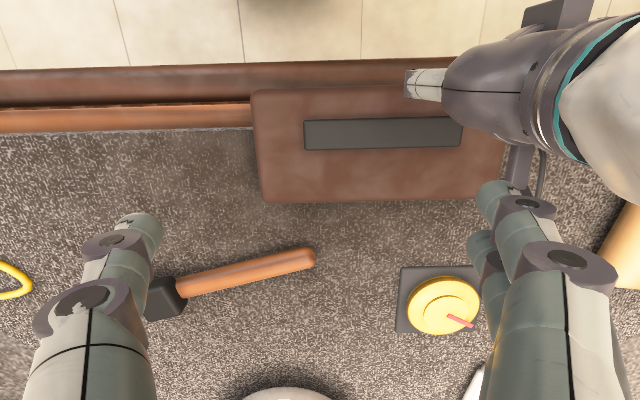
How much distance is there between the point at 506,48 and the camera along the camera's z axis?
6.05 inches

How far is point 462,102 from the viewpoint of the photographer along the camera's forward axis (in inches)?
6.54

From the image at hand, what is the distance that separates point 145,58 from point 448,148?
43.16 inches

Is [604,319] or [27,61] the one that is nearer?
[604,319]

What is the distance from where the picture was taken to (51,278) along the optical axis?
479 mm

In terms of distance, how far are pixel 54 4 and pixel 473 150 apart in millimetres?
1335

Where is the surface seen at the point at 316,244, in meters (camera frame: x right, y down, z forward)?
(-0.005, 0.068, 0.452)

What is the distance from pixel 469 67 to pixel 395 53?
0.968 m

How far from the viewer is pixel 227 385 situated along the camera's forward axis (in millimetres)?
583

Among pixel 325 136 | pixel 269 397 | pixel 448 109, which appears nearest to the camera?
pixel 448 109

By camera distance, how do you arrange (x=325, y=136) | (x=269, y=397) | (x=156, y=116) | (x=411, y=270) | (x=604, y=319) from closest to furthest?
(x=604, y=319), (x=325, y=136), (x=156, y=116), (x=411, y=270), (x=269, y=397)

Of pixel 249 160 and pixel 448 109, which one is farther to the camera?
pixel 249 160

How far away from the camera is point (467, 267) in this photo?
464mm

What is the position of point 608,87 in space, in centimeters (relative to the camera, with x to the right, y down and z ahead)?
(8.4, -3.3, 8.6)

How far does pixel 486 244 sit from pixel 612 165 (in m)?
0.049

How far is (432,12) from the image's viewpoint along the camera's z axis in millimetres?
965

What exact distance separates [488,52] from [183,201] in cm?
39.8

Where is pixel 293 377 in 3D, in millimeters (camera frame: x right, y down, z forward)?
(-51, 343, 573)

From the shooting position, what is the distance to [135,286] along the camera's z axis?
8.7 cm

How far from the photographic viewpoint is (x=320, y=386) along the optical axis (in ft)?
1.914

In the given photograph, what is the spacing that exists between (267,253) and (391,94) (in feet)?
0.946

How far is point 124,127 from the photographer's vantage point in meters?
0.404
